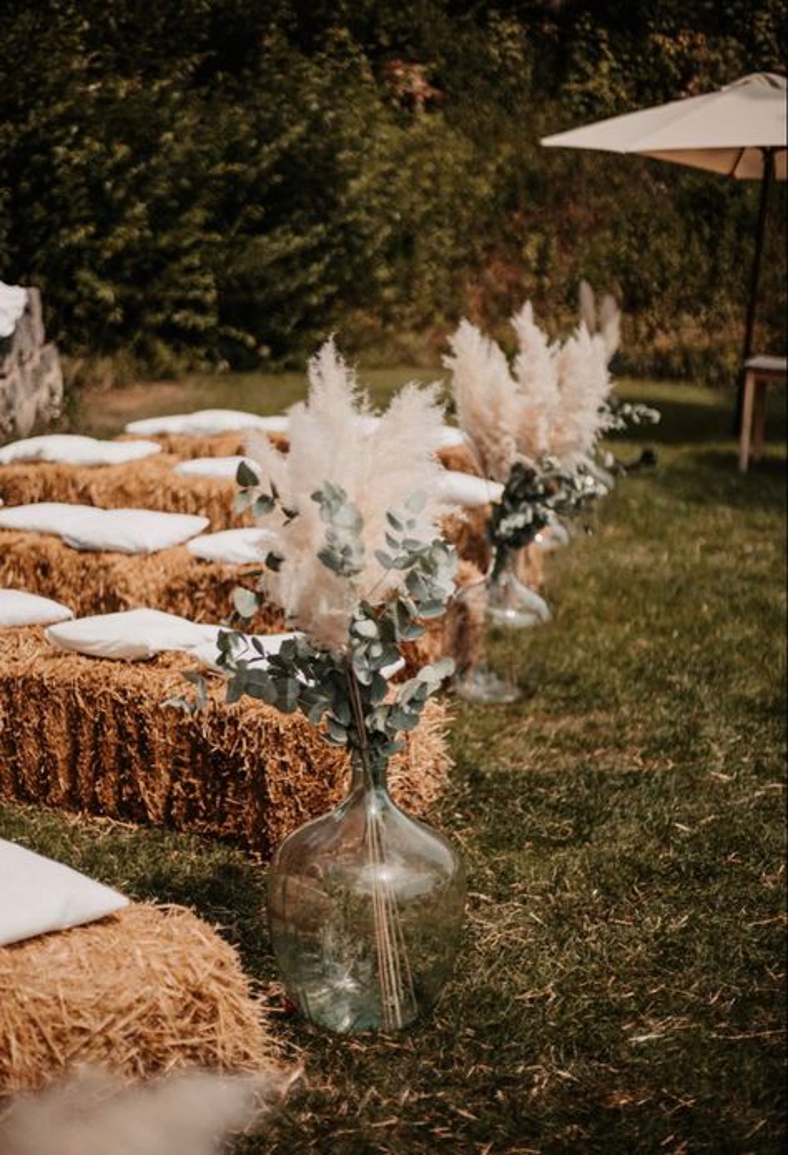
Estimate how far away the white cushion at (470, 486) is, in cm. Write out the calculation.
Edges: (438, 484), (501, 495)
Actual size ≈ 21.8 cm
Size in the image = √((501 - 438)² + (495 - 484)²) = 64 px
Focal length ≈ 1340 px
Distance = focal length · actual size / size in the image = 1340 · 21.8 / 64 = 456.4 cm
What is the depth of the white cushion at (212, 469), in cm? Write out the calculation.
Edges: (177, 469), (257, 469)
Actual size ≈ 29.3 cm
Size in the image = 257 - 177 = 80 px
Distance = focal length · actual size / size in the image = 1340 · 29.3 / 80 = 490.8 cm
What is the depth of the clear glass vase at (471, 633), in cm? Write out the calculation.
Edges: (469, 586), (506, 704)
Actual size ≈ 37.3 cm
Size in the image = √((506 - 469)² + (704 - 586)²) = 124 px
Distance = focal length · actual size / size in the image = 1340 · 37.3 / 124 = 403.1 cm
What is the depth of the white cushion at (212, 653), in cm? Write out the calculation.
Edges: (188, 653), (294, 634)
Actual size ≈ 23.7 cm
Size in the image = √((294 - 188)² + (653 - 634)²) = 108 px
Distance = focal length · actual size / size in the image = 1340 · 23.7 / 108 = 294.1 cm
